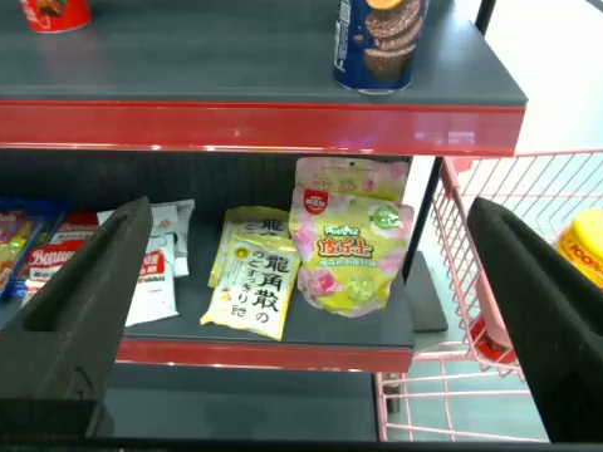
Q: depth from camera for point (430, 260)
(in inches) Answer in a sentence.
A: Point (430, 260) is at a depth of 54.4 inches.
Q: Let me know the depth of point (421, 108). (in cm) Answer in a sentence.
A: The estimated depth of point (421, 108) from the camera is 33.5 centimeters.
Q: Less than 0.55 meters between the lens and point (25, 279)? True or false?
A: false
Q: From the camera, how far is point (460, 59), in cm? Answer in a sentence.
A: The range from the camera to point (460, 59) is 38.2 centimeters.
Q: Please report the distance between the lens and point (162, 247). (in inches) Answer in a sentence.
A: Looking through the camera, point (162, 247) is about 27.7 inches away.
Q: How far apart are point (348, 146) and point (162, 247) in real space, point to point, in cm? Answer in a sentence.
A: From point (348, 146) to point (162, 247) it is 46.9 centimeters.
